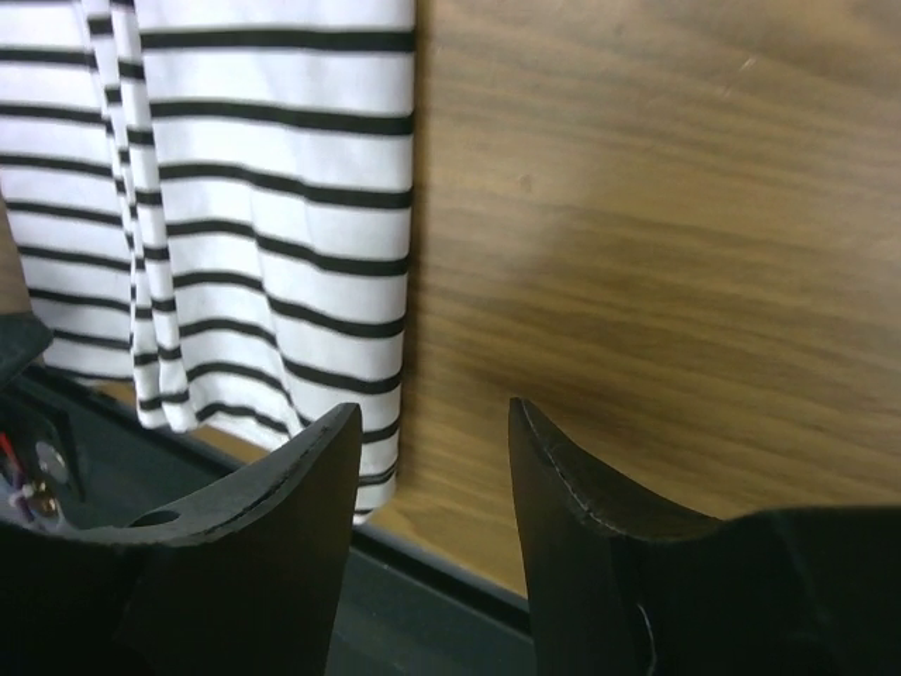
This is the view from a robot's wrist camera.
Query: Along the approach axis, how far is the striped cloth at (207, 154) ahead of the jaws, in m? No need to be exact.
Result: 0.07
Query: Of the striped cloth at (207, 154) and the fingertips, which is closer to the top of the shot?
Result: the striped cloth at (207, 154)
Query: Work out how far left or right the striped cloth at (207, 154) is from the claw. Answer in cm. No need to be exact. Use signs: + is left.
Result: 7
